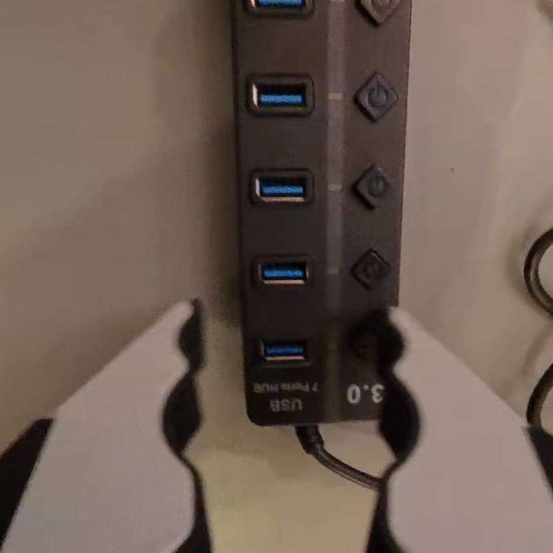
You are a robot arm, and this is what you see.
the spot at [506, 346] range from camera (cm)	18.0
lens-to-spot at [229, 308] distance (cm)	17.3
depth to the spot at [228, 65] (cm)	16.6
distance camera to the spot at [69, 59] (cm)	16.3
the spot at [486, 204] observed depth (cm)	17.4
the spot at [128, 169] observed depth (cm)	16.7
